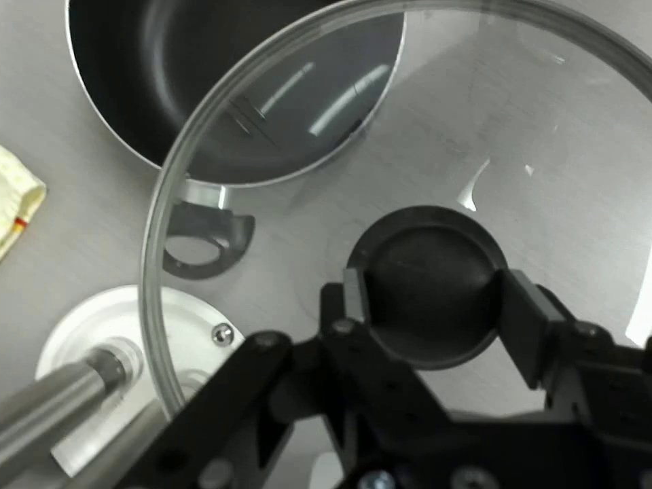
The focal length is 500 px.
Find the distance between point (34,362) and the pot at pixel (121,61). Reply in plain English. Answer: The distance of point (34,362) from the pot at pixel (121,61) is about 319 millimetres.
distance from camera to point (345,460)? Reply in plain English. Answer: The camera is separated from point (345,460) by 113 millimetres.
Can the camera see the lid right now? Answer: yes
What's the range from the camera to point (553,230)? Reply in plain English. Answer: Point (553,230) has a depth from the camera of 446 millimetres.
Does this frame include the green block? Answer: no
